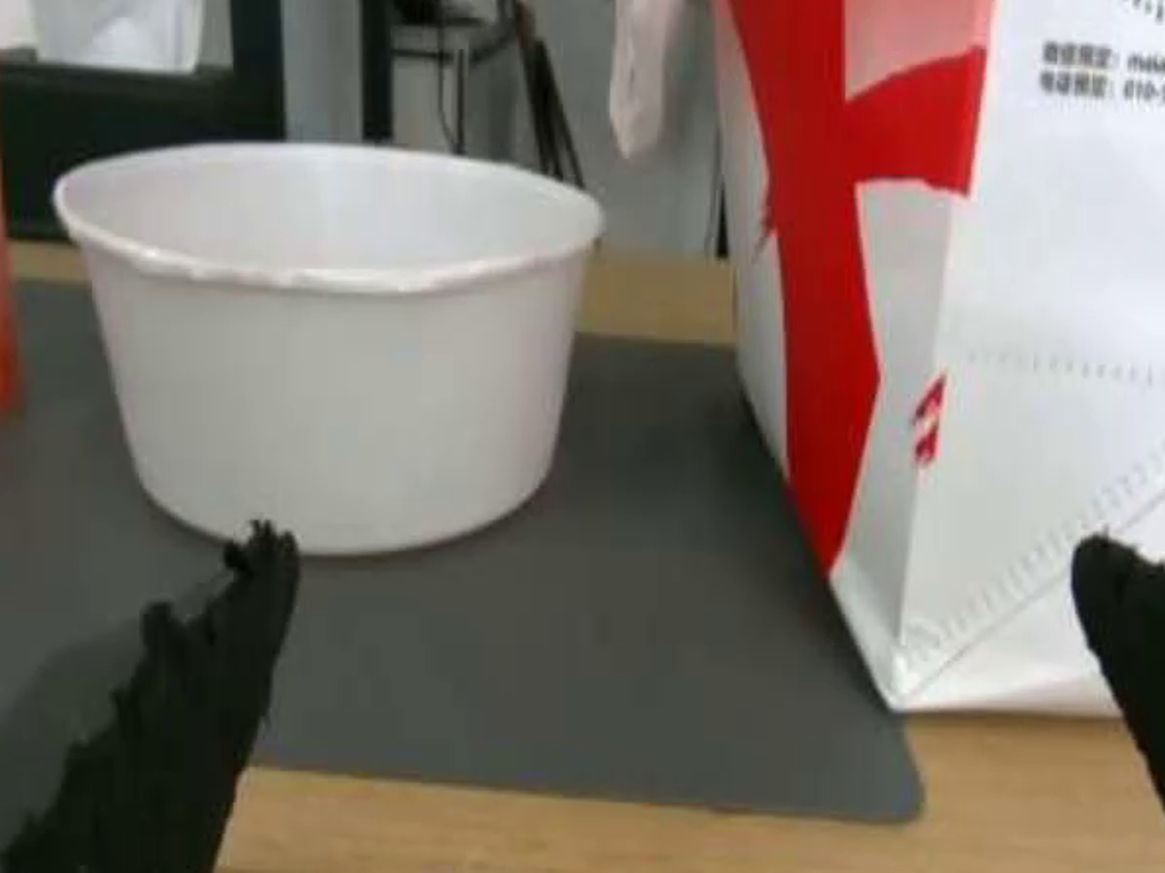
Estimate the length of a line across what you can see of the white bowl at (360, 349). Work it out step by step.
Actual size ≈ 17.8 cm
Opposite edges: (107, 343), (568, 354)
Size in pixels = √((568 − 107)² + (354 − 343)²) = 461 px
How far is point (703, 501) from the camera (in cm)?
45.6
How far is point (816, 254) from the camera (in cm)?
33.4
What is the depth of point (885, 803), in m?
0.300
